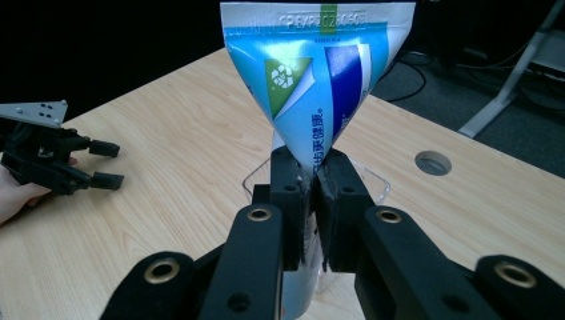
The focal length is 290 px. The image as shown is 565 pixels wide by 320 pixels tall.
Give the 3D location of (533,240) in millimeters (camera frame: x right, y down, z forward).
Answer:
(288, 92, 328)

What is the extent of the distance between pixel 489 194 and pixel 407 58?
168.8 cm

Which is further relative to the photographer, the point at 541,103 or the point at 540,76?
the point at 540,76

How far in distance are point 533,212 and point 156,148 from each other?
54.0 centimetres

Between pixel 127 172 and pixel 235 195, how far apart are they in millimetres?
185

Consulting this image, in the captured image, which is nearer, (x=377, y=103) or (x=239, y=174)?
(x=239, y=174)

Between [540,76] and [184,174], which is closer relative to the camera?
[184,174]

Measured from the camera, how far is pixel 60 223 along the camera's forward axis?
0.393 meters

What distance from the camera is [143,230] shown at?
1.237 ft

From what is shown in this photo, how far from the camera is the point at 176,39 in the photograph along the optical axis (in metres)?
0.962

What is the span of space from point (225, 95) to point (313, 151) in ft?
1.692

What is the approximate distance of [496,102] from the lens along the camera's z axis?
1.421 metres

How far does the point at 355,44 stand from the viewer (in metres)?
0.077

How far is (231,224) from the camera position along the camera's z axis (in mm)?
372

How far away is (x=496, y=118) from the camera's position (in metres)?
1.407

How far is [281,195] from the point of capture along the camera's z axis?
7.7 centimetres

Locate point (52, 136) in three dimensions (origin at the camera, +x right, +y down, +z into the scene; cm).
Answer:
(-29.5, -3.0, 36.9)

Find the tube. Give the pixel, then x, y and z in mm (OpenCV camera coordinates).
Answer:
(317, 74), at (10, -23, 78)
